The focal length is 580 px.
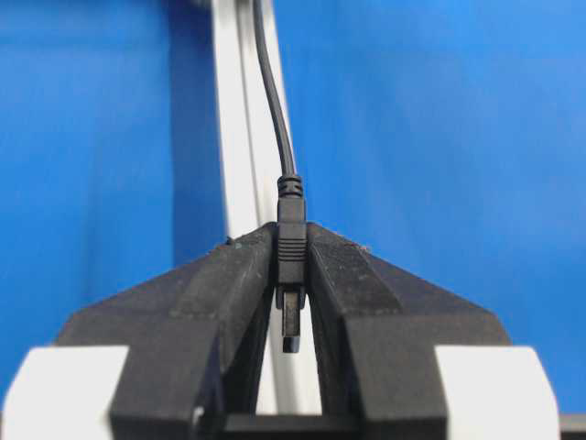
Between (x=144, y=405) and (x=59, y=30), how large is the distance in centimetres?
27.2

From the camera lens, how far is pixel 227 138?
24.9cm

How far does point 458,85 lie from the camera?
318 mm

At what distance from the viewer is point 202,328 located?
0.072 meters

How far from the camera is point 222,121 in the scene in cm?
25.5

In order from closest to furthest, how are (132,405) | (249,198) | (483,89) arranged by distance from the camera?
(132,405)
(249,198)
(483,89)

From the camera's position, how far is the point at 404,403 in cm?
6.2

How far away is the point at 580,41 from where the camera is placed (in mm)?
351

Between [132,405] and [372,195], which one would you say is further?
[372,195]

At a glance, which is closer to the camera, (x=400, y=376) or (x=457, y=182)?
(x=400, y=376)

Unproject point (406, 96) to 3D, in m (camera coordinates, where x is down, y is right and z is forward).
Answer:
(-0.063, 0.066, 0.307)

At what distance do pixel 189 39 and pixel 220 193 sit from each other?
10.1 centimetres

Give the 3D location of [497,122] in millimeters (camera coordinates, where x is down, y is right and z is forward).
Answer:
(-49, 113, 305)

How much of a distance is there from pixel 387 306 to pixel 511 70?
29.3 cm

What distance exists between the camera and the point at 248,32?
29.0cm

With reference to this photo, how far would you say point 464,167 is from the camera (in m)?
0.282

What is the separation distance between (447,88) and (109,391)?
0.288 metres

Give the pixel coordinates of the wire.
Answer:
(291, 266)
